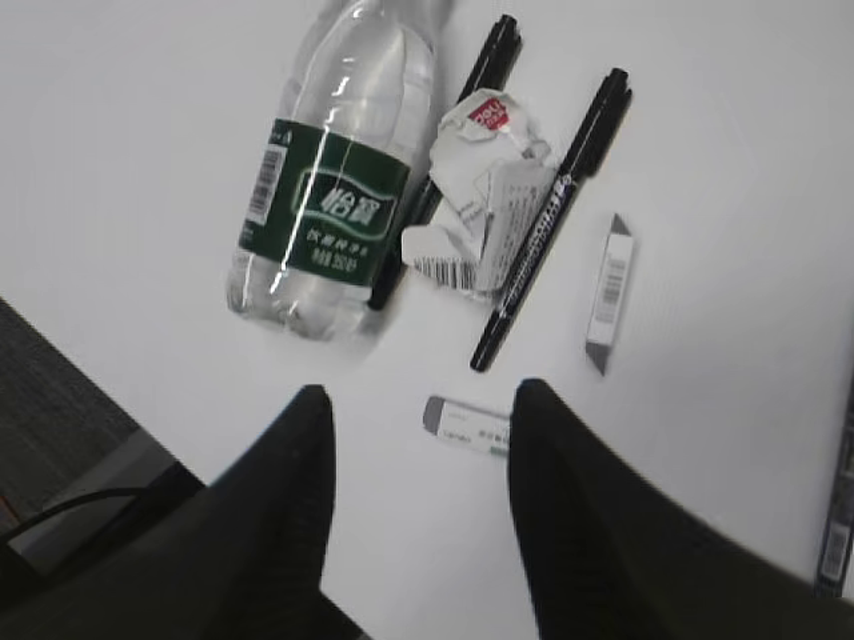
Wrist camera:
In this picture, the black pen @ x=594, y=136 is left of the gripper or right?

To grasp the black pen @ x=594, y=136, the jaws have to slide right.

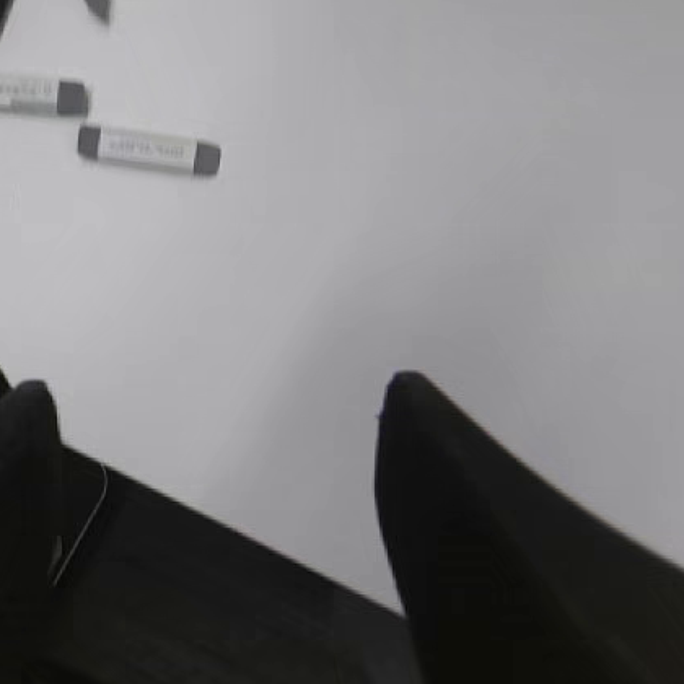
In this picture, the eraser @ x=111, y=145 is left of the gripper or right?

To grasp the eraser @ x=111, y=145, the jaws have to slide left.

